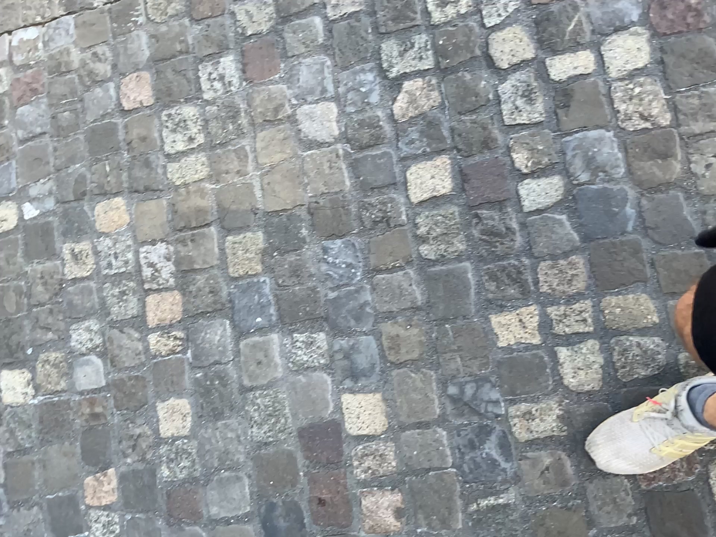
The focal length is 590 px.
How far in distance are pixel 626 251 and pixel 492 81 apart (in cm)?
43

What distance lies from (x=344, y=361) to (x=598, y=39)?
82 cm

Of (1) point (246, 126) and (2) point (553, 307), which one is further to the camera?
(1) point (246, 126)

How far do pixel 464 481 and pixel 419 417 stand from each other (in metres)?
0.14

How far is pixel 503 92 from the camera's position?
121 cm

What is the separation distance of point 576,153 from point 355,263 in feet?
1.60

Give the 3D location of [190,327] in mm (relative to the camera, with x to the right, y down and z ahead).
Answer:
(-367, 132, 1312)

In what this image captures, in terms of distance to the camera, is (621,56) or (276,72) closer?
(621,56)

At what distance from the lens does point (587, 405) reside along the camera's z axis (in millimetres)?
1098

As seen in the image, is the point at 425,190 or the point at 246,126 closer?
the point at 425,190

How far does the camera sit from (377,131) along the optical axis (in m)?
1.27

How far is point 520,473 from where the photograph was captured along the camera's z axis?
1109 millimetres

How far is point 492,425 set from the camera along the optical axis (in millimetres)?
1133

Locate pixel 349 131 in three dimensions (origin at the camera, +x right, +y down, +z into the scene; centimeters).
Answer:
(-1, -29, 128)

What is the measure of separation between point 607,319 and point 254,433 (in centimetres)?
74

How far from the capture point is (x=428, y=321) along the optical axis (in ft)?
3.90

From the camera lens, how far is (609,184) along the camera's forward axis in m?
1.14

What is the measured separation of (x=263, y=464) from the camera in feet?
4.06

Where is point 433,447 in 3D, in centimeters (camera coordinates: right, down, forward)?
(15, 35, 115)

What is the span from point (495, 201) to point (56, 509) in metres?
1.18

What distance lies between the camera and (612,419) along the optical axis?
40.9 inches
